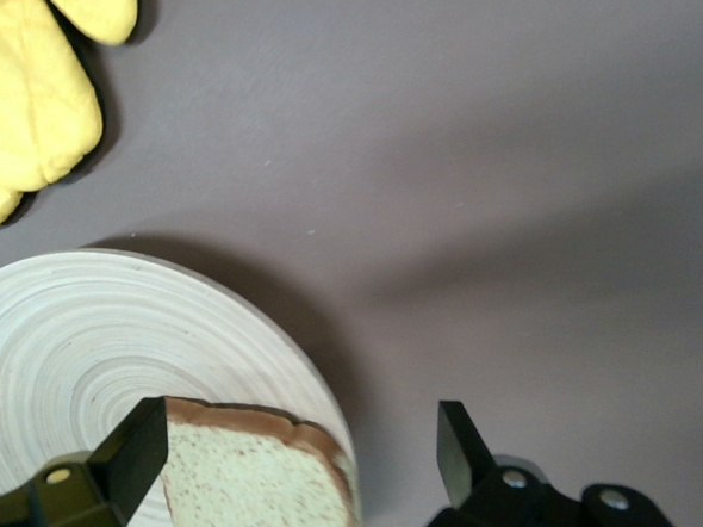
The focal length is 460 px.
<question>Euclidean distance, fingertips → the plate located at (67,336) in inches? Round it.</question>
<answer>roughly 8 inches</answer>
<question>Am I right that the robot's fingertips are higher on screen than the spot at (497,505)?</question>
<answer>yes</answer>
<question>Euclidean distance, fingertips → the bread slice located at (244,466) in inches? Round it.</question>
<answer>roughly 6 inches</answer>
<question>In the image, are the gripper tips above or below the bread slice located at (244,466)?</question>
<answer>above</answer>
